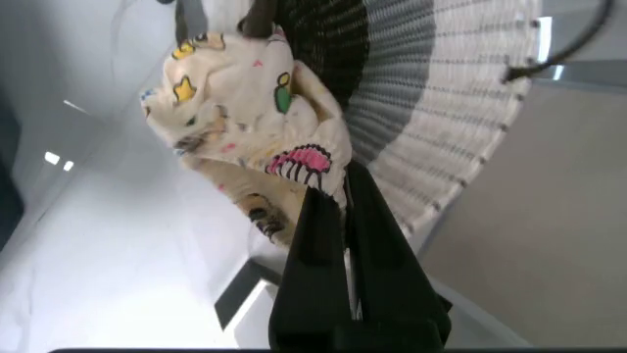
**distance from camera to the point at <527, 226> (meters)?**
~0.947 meters

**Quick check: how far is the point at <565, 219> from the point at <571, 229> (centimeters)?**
~3.4 centimeters

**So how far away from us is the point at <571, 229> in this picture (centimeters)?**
~87.1 centimeters

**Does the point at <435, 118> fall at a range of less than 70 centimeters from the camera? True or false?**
True

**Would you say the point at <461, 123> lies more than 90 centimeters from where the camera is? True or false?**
False

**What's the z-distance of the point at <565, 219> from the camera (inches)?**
~35.1 inches

